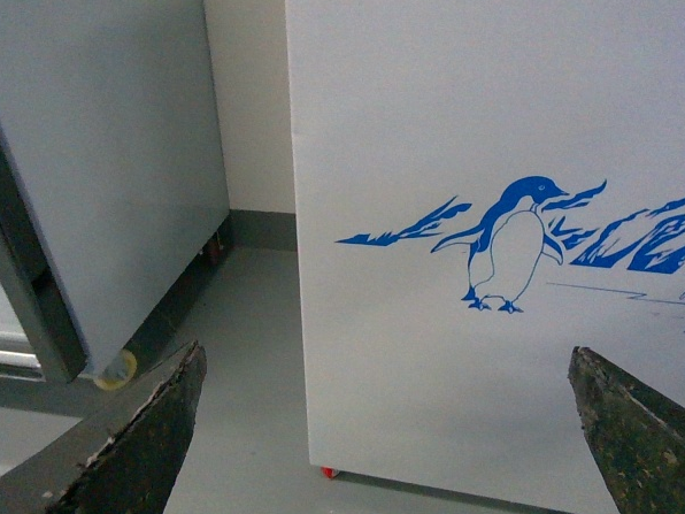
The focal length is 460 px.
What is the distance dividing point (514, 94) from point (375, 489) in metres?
0.524

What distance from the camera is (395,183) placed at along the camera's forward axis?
0.355m

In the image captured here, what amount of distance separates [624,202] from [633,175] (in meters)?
0.021

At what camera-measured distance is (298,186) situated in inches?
14.66

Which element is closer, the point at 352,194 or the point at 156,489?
the point at 156,489

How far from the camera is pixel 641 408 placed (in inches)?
3.03

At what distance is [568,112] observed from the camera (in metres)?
0.305

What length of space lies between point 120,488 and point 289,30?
1.017 feet

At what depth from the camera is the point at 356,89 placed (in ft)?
1.066

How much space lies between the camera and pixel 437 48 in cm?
30.2

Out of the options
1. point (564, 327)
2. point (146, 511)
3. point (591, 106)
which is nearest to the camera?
point (146, 511)

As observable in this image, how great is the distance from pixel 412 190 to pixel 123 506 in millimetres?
311

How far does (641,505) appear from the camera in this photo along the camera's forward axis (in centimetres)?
7.7

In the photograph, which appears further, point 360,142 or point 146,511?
point 360,142

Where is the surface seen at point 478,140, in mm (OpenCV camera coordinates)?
(97, -82, 325)

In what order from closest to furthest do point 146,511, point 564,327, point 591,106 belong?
point 146,511
point 591,106
point 564,327

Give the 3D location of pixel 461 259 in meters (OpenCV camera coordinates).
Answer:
(0.098, 0.002, 0.377)

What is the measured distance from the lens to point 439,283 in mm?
393

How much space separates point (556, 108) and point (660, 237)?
0.416 ft

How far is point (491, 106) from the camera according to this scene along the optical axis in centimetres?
31.2

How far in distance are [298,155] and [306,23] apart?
0.304 ft

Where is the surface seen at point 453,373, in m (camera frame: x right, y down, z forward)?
(0.108, 0.113, 0.442)
